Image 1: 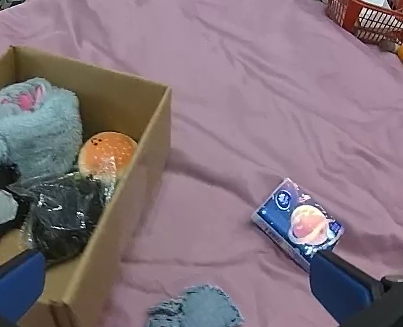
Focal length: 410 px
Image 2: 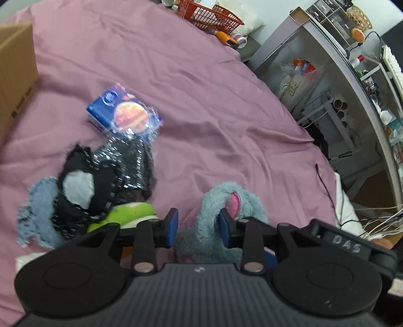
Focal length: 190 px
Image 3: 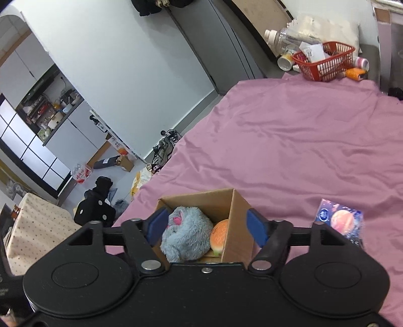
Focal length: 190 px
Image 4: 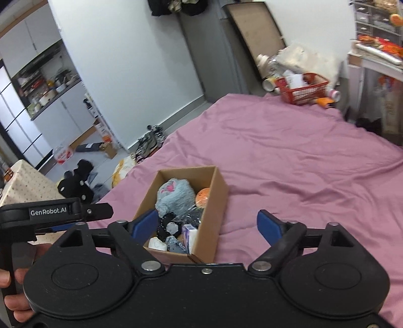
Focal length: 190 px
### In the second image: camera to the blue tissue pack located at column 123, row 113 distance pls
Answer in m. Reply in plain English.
From where the picture was taken, the blue tissue pack located at column 123, row 113 is about 0.167 m away.

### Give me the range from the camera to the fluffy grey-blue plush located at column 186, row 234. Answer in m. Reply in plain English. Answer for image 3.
The camera is separated from the fluffy grey-blue plush located at column 186, row 234 by 0.277 m.

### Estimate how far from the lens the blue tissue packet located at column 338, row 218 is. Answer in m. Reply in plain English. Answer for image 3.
The distance from the camera to the blue tissue packet located at column 338, row 218 is 0.204 m.

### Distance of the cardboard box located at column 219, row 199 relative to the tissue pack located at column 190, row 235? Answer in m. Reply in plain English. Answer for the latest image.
The Euclidean distance from the tissue pack located at column 190, row 235 to the cardboard box located at column 219, row 199 measures 0.109 m.

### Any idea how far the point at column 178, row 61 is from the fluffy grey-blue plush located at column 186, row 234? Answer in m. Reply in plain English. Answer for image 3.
Straight-line distance, the point at column 178, row 61 to the fluffy grey-blue plush located at column 186, row 234: 1.479 m.

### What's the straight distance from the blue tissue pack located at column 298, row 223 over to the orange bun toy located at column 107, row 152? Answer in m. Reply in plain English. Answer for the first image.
The blue tissue pack located at column 298, row 223 and the orange bun toy located at column 107, row 152 sit about 0.172 m from each other.

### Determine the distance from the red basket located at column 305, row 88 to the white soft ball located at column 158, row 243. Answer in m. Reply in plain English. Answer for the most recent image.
From the red basket located at column 305, row 88 to the white soft ball located at column 158, row 243 it is 0.666 m.

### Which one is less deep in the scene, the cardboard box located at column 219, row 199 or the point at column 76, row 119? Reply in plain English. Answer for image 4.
In the depth comparison of the cardboard box located at column 219, row 199 and the point at column 76, row 119, the closer one is the cardboard box located at column 219, row 199.

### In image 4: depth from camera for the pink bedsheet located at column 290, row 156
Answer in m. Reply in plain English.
As far as I can tell, the pink bedsheet located at column 290, row 156 is 0.458 m from the camera.

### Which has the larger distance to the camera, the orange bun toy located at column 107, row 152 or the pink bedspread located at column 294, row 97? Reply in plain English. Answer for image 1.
Between the orange bun toy located at column 107, row 152 and the pink bedspread located at column 294, row 97, the more distant from the lens is the pink bedspread.

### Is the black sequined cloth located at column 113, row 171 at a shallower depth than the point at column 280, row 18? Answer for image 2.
Yes

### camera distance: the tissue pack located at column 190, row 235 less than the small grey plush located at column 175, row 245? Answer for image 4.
Yes

